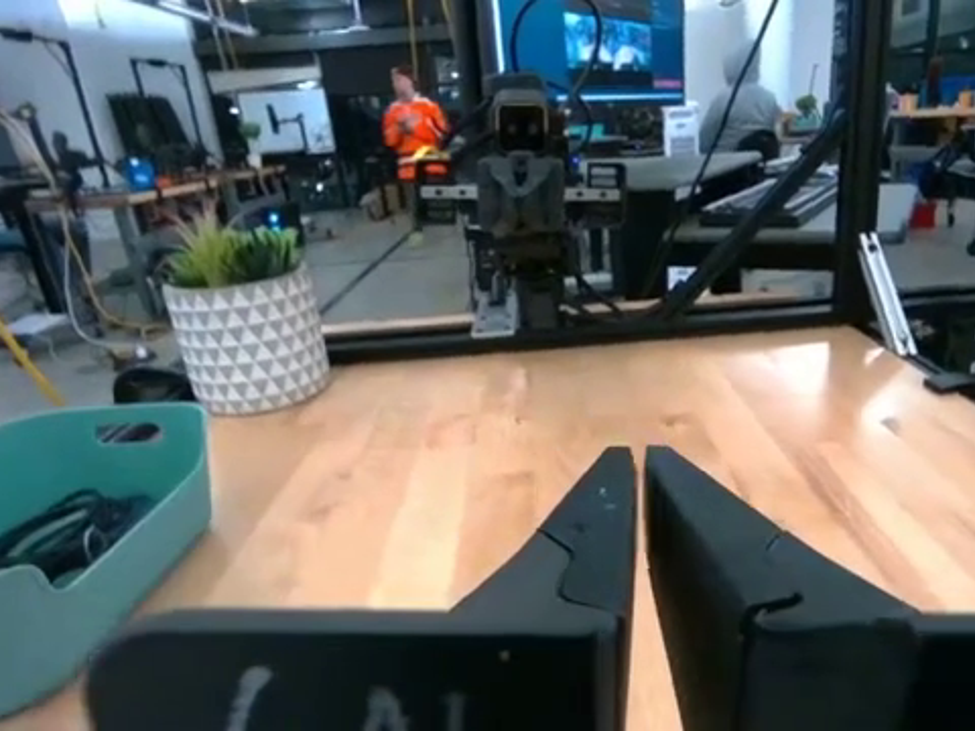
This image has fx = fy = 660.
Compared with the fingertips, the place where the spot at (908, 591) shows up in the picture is lower.
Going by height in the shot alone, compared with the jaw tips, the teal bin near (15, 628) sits lower.
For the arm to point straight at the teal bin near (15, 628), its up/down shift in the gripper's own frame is 14.6 cm down.
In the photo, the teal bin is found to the left of the gripper.
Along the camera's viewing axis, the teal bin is 28.3 cm out.
